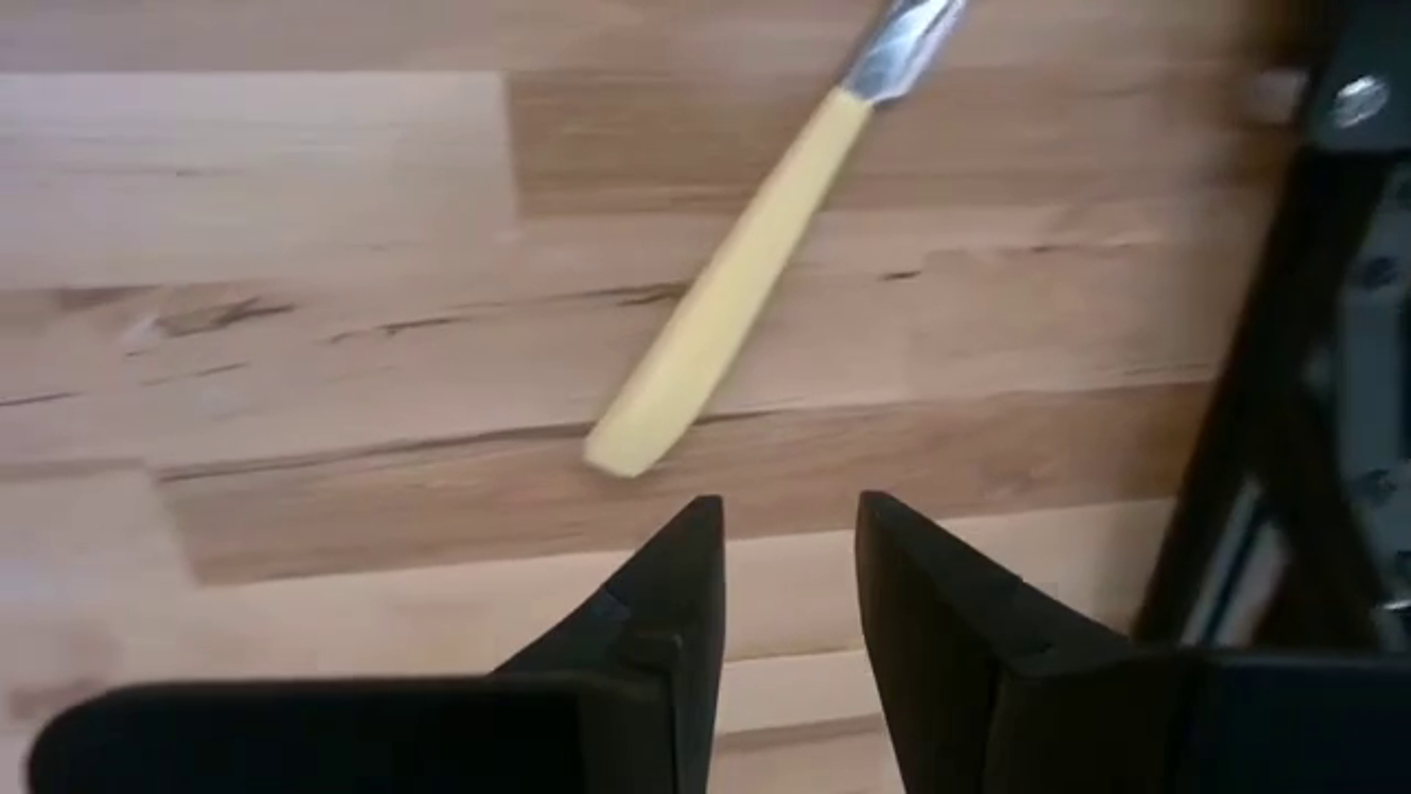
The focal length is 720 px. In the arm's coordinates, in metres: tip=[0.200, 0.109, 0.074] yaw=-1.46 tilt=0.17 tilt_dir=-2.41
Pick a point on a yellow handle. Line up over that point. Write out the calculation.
Yellow handle: at (728, 296)
Where the gripper would land: (727, 321)
Gap right in the picture ≈ 0.001 m
Gap up in the picture ≈ 0.006 m
Picture right, in the arm's axes = (cos(yaw), sin(yaw)) = (cos(-1.46), sin(-1.46)) = (0.111, -0.994)
Picture up, in the arm's axes = (-sin(yaw), cos(yaw)) = (0.994, 0.111)
Move = gap right * picture right + gap up * picture up = 0.001 * (0.111, -0.994) + 0.006 * (0.994, 0.111) = (0.006, 0.000) m
Goal = tip + move = (0.200, 0.109) + (0.006, 0.000) = (0.206, 0.109) m
Distance to move = sqrt(0.006^2 + 0.000^2) = 0.006 m
Already lined up (within 0.02 m)? 0.006 < 0.02, so yes
